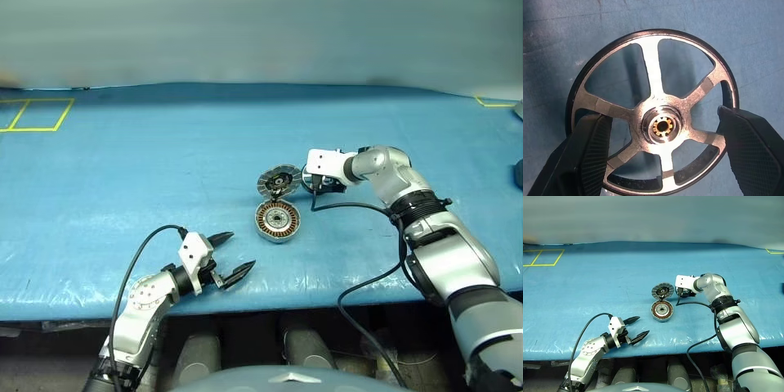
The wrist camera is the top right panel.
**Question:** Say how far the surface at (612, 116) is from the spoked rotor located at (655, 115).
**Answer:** 2.1cm.

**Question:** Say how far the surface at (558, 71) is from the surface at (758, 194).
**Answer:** 10.8cm.

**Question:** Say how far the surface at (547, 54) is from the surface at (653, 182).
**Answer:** 9.3cm.

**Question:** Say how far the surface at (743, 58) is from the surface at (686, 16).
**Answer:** 7.6cm.

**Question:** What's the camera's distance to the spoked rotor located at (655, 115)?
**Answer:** 9.4cm.

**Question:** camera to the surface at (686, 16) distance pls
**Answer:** 14.5cm.

